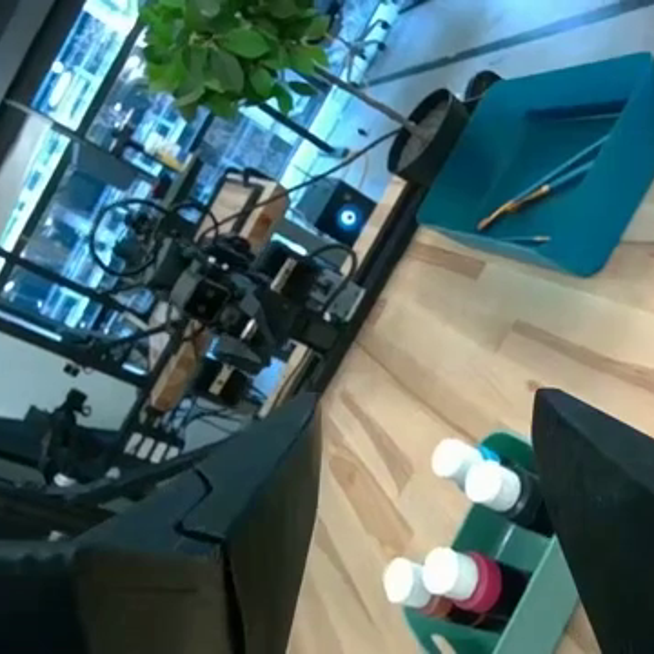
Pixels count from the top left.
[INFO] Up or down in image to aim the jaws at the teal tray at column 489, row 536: Down
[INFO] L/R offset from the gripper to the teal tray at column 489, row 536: Right 3 in
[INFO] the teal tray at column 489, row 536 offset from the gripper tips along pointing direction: 10 in
